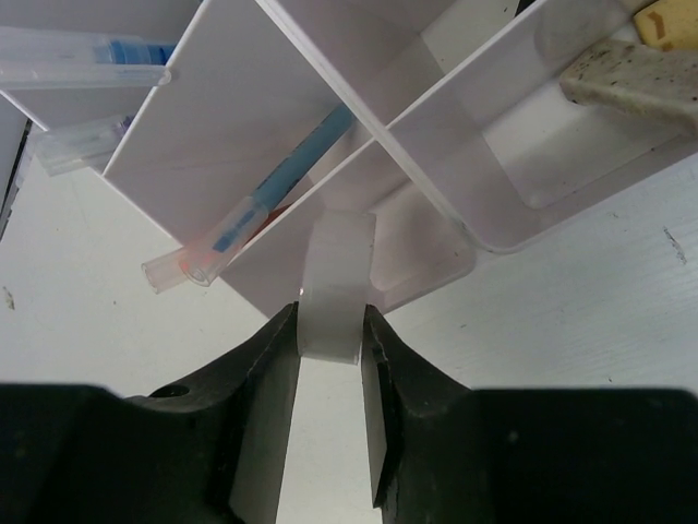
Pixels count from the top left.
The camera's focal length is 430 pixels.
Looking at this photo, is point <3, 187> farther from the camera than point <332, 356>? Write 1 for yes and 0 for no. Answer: 1
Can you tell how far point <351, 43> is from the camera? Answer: About 4.9 in from the camera.
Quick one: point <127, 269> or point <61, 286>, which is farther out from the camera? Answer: Point <61, 286> is the more distant one.
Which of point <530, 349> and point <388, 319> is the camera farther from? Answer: Point <388, 319> is further away.
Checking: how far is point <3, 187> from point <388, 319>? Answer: That's roughly 20.3 in.
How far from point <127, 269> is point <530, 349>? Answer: The distance is about 13.3 in.
